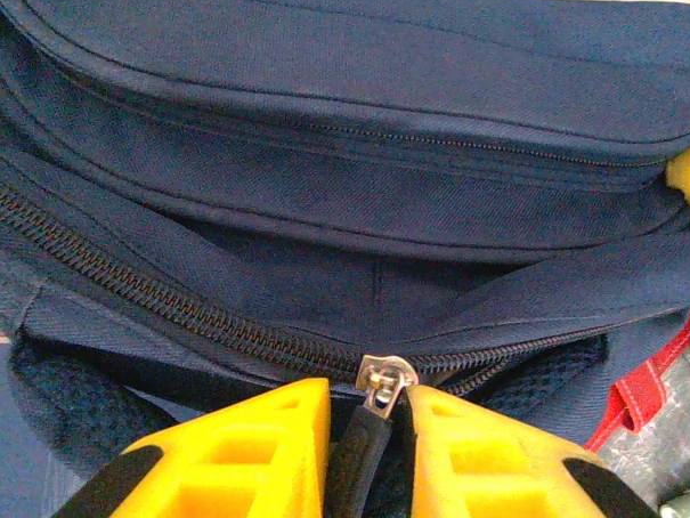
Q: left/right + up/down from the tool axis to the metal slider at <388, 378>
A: Right 0.5 cm / up 0.6 cm.
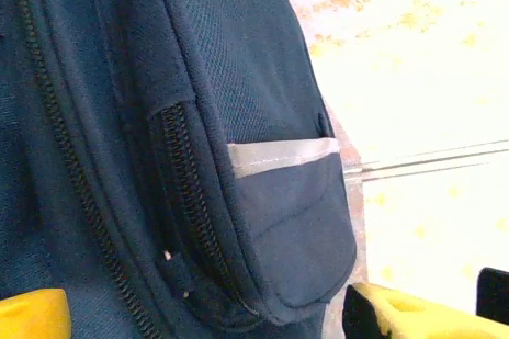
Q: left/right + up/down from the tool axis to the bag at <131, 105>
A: Left 2.0 cm / up 3.4 cm.
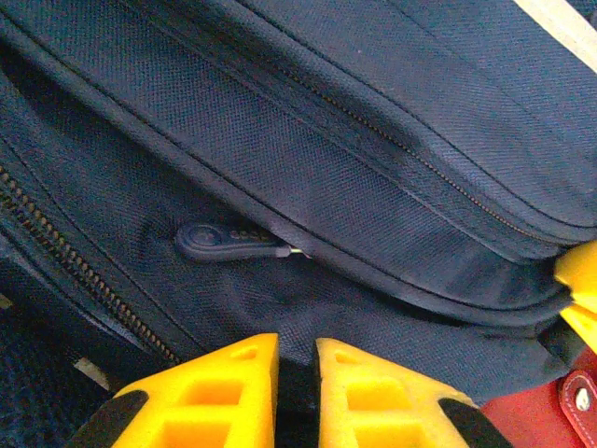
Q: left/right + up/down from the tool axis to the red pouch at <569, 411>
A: Right 12.0 cm / down 7.2 cm.
